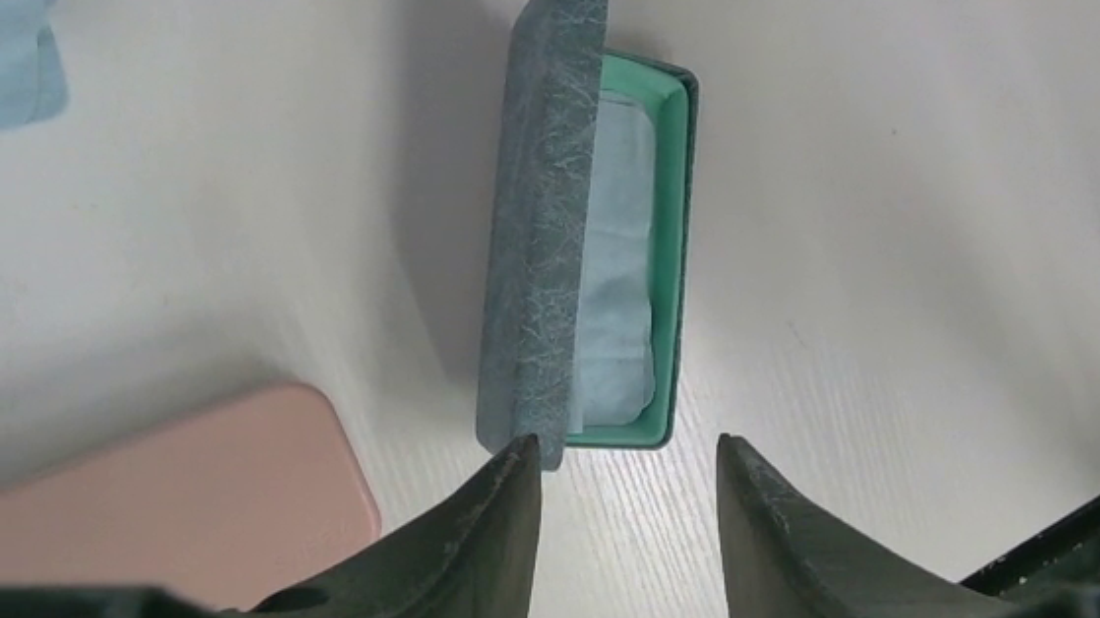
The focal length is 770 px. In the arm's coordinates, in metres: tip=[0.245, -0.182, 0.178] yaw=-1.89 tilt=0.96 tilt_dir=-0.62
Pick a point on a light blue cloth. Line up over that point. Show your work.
Light blue cloth: pixel (32, 77)
Going straight down, the gripper lands at: (497, 417)
Offset right in the picture ≈ -0.140 m
Offset up in the picture ≈ 0.109 m
Picture right, in the arm's axes = (cos(yaw), sin(yaw)) = (cos(-1.89), sin(-1.89)) = (-0.314, -0.949)
Picture up, in the arm's axes = (-sin(yaw), cos(yaw)) = (0.949, -0.314)
Move = offset right × picture right + offset up × picture up = -0.140 × (-0.314, -0.949) + 0.109 × (0.949, -0.314) = (0.147, 0.099) m
New position = tip + move = (0.245, -0.182) + (0.147, 0.099) = (0.392, -0.083) m
Distance to move = √(0.147² + 0.099²) = 0.177 m
Lined up already (within 0.02 m)? 0.177 ≥ 0.02, so no
